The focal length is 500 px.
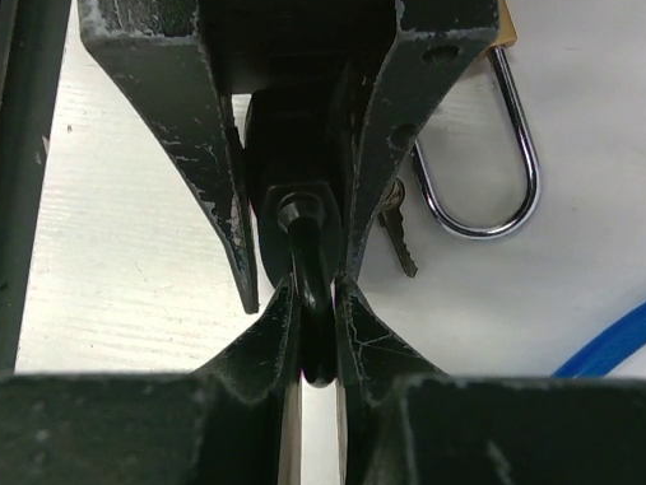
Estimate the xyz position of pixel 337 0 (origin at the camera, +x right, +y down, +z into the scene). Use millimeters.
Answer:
(3, -51, 103)

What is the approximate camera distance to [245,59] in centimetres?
13.1

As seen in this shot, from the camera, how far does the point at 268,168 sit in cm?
14.4

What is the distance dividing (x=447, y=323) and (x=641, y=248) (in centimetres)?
7.8

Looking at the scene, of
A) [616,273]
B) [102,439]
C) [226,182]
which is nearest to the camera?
[102,439]

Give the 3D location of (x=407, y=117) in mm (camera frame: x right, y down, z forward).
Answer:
(21, -31, 123)

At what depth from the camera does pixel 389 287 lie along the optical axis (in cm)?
19.9

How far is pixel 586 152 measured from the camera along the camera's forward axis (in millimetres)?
189

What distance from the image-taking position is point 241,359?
0.084m

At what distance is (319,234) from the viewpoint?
0.142 meters

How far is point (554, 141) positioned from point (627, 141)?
0.027 metres

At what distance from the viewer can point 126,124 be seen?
0.722ft

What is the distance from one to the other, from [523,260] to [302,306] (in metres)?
0.112

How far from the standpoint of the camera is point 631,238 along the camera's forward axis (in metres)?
0.186

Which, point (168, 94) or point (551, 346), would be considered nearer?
point (168, 94)

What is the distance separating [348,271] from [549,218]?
0.274ft

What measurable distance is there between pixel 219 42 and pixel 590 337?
166mm

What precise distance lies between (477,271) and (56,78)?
219 mm

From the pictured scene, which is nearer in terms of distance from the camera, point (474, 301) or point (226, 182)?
point (226, 182)

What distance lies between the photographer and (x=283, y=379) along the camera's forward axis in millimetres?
72

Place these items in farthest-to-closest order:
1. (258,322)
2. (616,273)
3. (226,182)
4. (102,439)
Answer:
(616,273), (226,182), (258,322), (102,439)

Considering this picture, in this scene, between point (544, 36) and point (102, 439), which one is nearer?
point (102, 439)

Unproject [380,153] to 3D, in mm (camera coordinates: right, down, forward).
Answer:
(16, -24, 134)
